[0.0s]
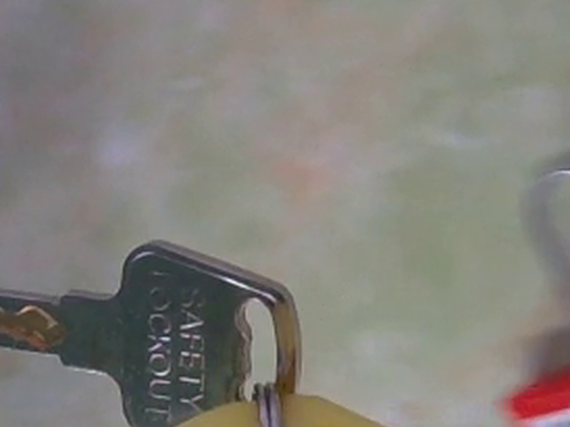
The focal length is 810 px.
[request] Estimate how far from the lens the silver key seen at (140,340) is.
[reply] 0.119 m.
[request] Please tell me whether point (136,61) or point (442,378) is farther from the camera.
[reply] Point (136,61).
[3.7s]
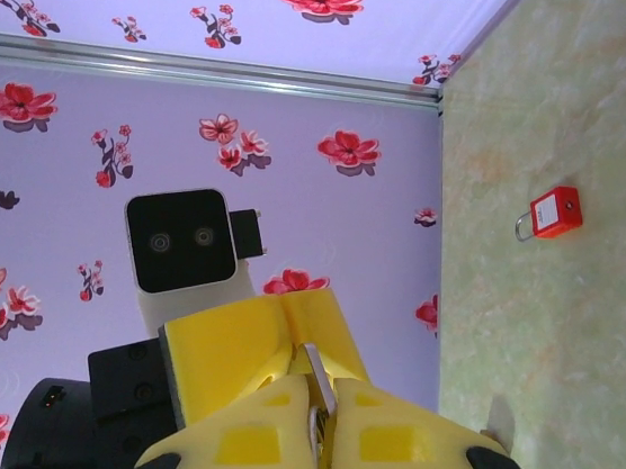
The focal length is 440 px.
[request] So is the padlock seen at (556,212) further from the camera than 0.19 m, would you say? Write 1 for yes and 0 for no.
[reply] 1
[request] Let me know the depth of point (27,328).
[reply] 0.706 m.
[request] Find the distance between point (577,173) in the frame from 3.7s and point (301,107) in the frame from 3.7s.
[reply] 0.521 m.
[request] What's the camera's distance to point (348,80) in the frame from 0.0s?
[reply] 0.300 m.
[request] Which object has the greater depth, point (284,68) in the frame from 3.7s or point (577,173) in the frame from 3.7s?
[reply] Point (284,68) in the frame from 3.7s.
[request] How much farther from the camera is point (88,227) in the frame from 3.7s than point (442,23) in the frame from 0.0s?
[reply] 0.470 m.
